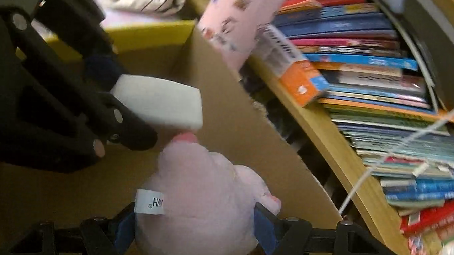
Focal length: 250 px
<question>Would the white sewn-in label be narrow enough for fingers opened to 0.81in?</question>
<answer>yes</answer>
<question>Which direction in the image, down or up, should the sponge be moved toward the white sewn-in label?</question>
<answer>down</answer>
